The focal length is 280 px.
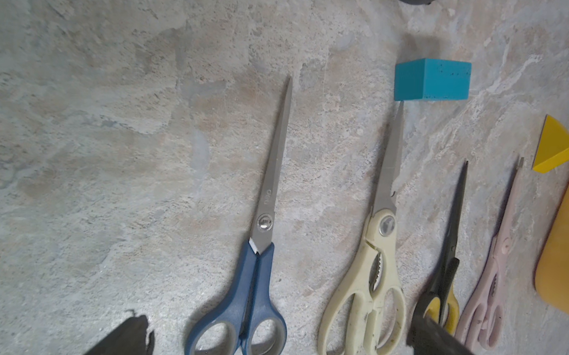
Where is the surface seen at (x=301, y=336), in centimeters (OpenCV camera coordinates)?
(1.2, 10.8, 20.8)

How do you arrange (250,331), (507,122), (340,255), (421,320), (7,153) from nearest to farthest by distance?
(421,320)
(7,153)
(250,331)
(340,255)
(507,122)

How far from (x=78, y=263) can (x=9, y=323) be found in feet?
0.116

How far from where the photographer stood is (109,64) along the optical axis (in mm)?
126

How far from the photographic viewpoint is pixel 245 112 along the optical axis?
15.9 centimetres

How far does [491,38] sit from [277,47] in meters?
0.208

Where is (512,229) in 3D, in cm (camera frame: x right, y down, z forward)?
(25.6, 5.4, 32.1)

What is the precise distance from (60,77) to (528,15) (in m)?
0.369

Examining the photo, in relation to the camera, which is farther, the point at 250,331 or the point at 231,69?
the point at 250,331

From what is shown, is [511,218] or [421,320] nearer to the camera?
[421,320]

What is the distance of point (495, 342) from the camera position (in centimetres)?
33.1

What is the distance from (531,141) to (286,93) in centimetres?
30.0

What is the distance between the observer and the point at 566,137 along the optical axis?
298 mm

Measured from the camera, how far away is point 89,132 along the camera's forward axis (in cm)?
12.8

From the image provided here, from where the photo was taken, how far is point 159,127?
140mm

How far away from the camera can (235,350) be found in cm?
17.5

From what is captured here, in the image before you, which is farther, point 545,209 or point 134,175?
point 545,209

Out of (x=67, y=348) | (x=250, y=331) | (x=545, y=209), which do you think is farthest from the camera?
(x=545, y=209)

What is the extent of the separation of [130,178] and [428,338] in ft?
0.451

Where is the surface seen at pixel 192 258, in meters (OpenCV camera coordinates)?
(-0.052, 0.043, 0.161)

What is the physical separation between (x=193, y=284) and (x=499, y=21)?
0.315 meters

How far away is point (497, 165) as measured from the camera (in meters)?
0.284

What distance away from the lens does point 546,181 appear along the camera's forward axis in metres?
0.338
